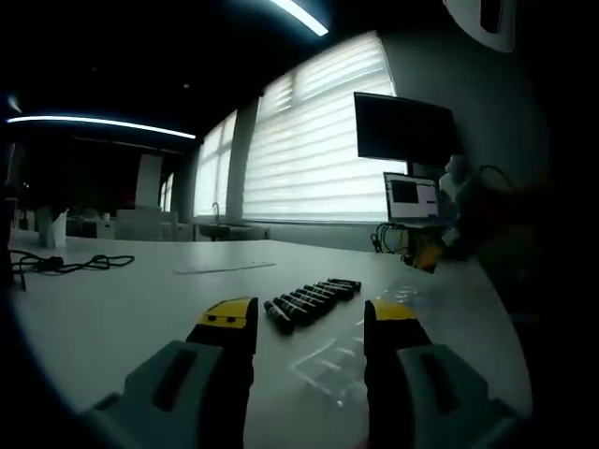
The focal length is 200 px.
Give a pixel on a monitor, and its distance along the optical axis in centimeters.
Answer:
(402,126), 91.2 centimeters

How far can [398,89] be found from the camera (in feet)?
3.633

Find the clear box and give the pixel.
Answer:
[337,360]

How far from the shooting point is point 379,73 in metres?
1.263

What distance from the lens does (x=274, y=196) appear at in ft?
6.592

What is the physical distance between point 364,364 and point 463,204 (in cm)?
27.9

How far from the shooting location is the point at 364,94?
3.011 feet

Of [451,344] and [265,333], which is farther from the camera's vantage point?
[265,333]

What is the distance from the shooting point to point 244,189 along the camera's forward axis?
239.4cm

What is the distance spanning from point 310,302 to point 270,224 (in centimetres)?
176.2

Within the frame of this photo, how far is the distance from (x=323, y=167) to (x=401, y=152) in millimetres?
804

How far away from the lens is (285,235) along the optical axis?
1861 mm

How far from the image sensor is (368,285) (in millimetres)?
417

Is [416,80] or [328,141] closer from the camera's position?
[416,80]

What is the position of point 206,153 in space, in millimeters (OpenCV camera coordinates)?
(-2003, -1395, 3474)

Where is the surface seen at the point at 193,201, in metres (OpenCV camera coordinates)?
(-2.363, -0.454, 3.685)

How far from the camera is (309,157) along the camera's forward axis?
1737mm

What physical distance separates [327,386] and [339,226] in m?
1.400

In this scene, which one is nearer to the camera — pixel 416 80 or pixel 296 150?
pixel 416 80
